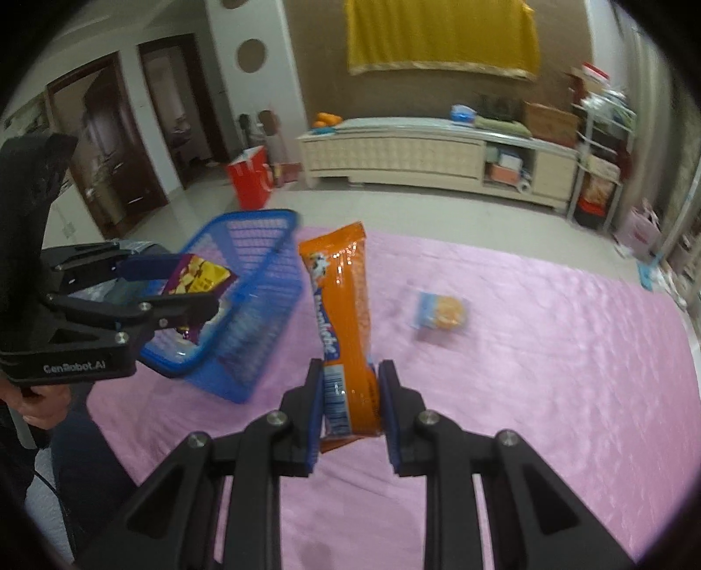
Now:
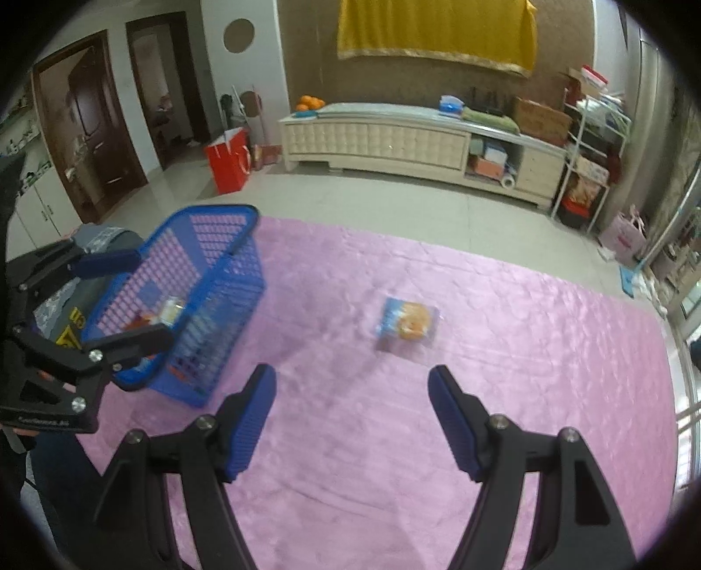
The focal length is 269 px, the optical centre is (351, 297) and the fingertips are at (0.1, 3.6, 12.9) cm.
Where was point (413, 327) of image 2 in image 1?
[449, 317]
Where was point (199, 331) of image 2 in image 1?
[240, 330]
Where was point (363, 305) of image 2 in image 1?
[399, 301]
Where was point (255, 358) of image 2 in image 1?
[296, 355]
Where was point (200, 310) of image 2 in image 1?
[240, 310]
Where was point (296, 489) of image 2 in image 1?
[341, 477]
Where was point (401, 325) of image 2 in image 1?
[438, 316]
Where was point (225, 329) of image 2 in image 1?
[266, 328]
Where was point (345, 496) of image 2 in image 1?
[389, 480]
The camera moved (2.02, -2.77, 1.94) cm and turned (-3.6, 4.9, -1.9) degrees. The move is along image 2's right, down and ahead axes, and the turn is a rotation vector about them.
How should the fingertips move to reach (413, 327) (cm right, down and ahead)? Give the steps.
Match in image 1: (449, 317)
Lens distortion: small
Corrected for the turn = (449, 317) rotated by (3.6, -4.9, 1.9) degrees = (423, 303)
Shift in y = 303 - 327 = -24 px
Pixels from centre = 303 - 297 = 6 px
Depth = (focal length × move down - pixels from centre × move ahead) / shift = (269 × (-2.77) - 6 × 1.94) / (-24) = (-745.13 - 11.64) / (-24) = -756.77 / (-24) = 31.5 cm
Right of the camera ≈ 7.4 cm
Down from the camera ≈ 3.6 cm
Offset = (right, down, depth) - fingertips = (7.4, 3.6, 31.5) - (0.1, 3.6, 12.9) = (7.3, 0.0, 18.6) cm
If I closed now, would that point be between the fingertips? no
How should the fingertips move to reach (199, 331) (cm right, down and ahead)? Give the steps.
Match in image 1: (240, 330)
Lens distortion: too large to triangulate
Depth ≈ 24.9 cm
Right of the camera ≈ -16.1 cm
Down from the camera ≈ 3.5 cm
Offset = (right, down, depth) - fingertips = (-16.1, 3.5, 24.9) - (0.1, 3.6, 12.9) = (-16.2, -0.1, 12.0) cm
If I closed now, would that point be between the fingertips? no
